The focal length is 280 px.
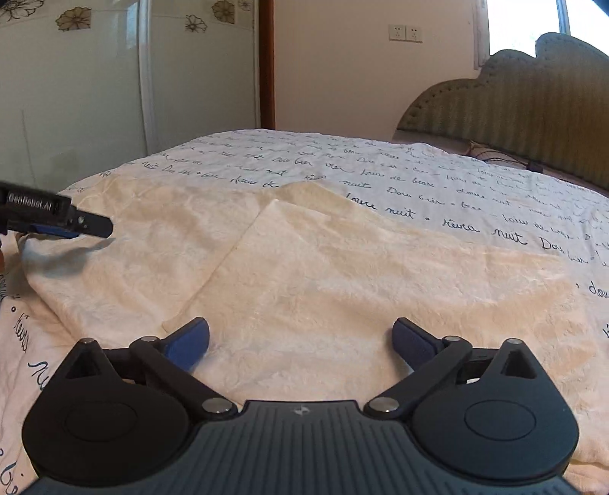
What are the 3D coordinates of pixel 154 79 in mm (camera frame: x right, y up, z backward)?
(-552, 662, -811)

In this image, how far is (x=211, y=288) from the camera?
0.559 ft

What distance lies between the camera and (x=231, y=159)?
1.618ft

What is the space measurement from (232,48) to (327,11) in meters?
0.554

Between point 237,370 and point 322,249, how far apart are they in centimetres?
10.5

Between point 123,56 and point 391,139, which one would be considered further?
point 391,139

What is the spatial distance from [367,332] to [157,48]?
1.181 m

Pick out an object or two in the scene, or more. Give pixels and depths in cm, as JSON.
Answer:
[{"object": "pants", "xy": [342, 274], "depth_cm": 18.2}, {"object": "pale wardrobe door", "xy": [95, 95], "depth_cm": 61.0}]

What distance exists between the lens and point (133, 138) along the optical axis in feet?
2.646

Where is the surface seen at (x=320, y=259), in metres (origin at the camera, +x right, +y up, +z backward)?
(0.013, -0.003, -0.191)

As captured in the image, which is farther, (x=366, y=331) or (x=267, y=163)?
(x=267, y=163)

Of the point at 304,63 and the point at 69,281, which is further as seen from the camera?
the point at 304,63

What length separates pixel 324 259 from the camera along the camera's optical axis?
0.192 m

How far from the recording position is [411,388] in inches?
2.47

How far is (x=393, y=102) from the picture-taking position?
124.0 cm

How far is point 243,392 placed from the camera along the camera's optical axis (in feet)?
0.364

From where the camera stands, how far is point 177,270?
0.623ft

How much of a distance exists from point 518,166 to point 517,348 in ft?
3.659
